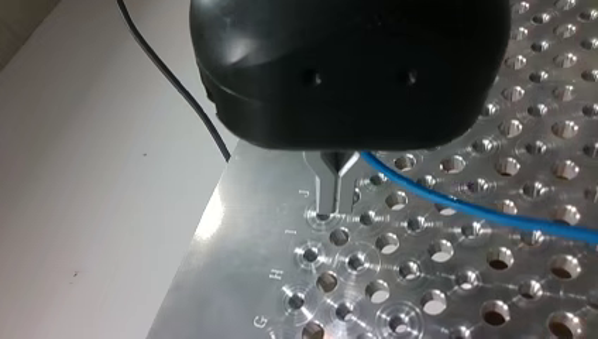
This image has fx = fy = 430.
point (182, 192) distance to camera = 105.6 cm
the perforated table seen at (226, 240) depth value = 19.8 cm
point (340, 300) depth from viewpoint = 16.5 cm
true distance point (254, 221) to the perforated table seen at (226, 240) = 1.6 cm
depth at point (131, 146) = 120.2 cm
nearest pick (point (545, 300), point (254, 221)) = point (545, 300)
